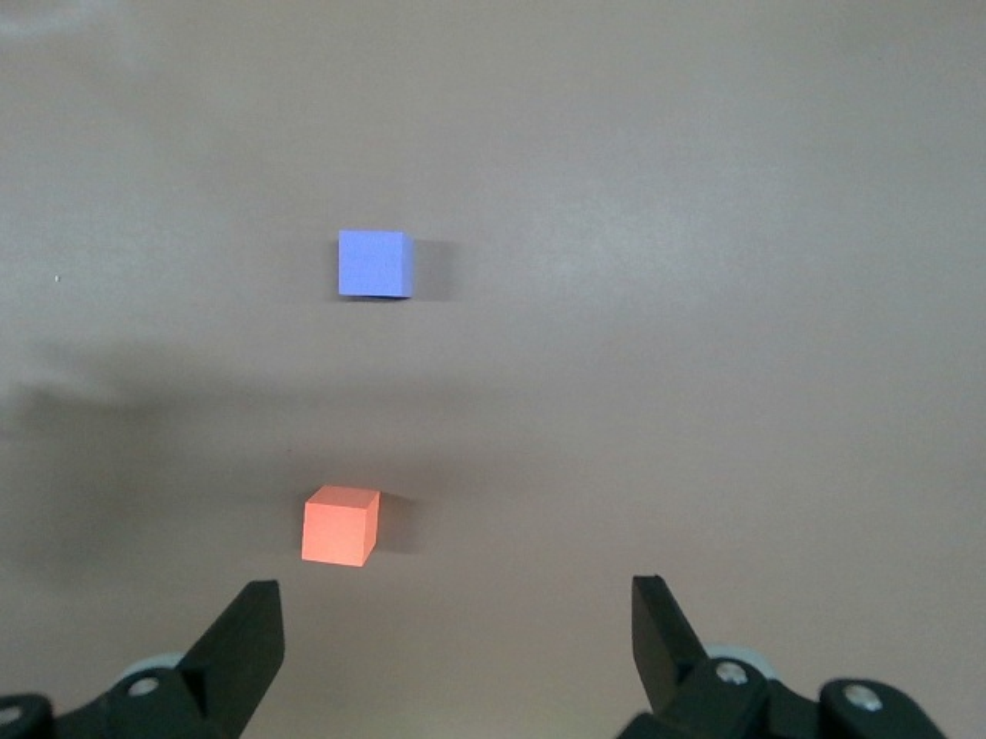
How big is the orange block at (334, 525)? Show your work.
Physical size ≈ 7.4 cm
Opposite edges: (303, 522), (377, 529)
Size in pixels = √((377 − 303)² + (529 − 522)²) = 74 px
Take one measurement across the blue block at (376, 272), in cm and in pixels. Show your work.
Physical size ≈ 5.9 cm
Opposite edges: (376, 231), (376, 296)
Size in pixels = 296 − 231 = 65 px
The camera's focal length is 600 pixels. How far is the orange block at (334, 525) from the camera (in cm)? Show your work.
Distance = focal length × physical size ÷ size in pixels = 600 × 7.4 ÷ 74 = 60.0 cm
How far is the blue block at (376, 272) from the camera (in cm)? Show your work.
Distance = focal length × physical size ÷ size in pixels = 600 × 5.9 ÷ 65 = 54.5 cm
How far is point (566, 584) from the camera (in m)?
0.644
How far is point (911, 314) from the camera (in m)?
0.593
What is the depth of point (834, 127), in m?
0.575
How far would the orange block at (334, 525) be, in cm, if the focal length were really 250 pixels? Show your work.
Distance = focal length × physical size ÷ size in pixels = 250 × 7.4 ÷ 74 = 25.0 cm
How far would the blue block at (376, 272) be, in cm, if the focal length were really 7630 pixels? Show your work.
Distance = focal length × physical size ÷ size in pixels = 7630 × 5.9 ÷ 65 = 692.6 cm
